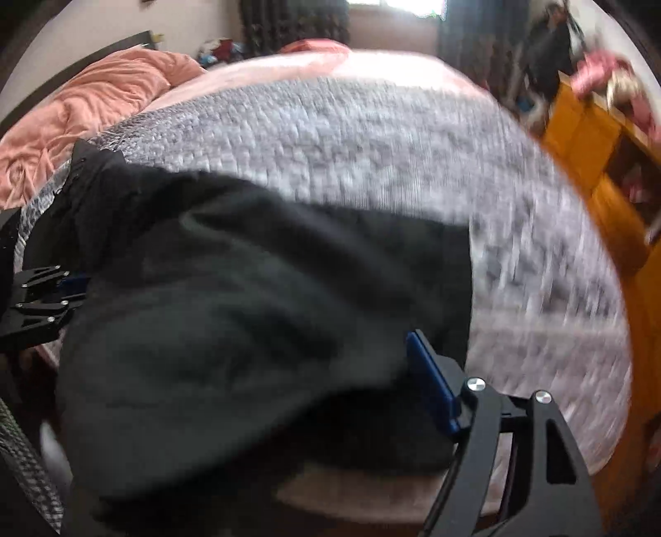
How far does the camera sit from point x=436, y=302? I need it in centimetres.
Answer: 18.0cm
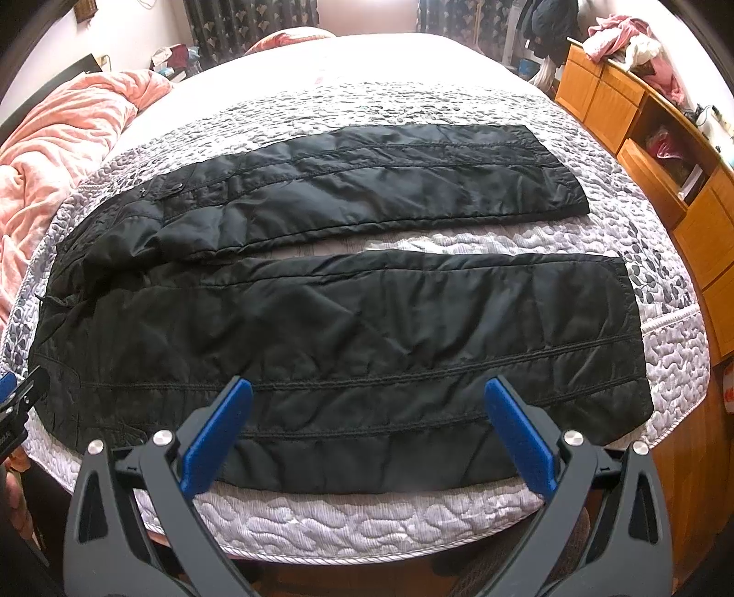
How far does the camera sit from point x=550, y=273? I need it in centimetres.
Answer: 24.6cm
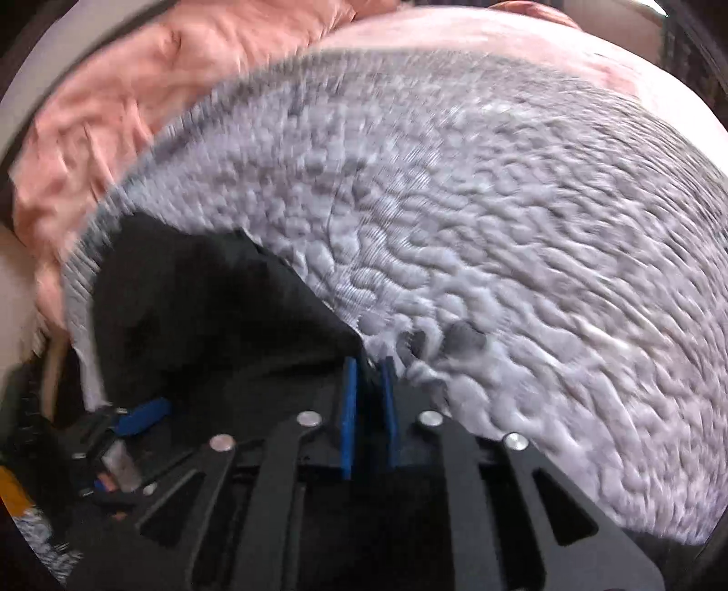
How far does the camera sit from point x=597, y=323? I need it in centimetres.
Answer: 12.3cm
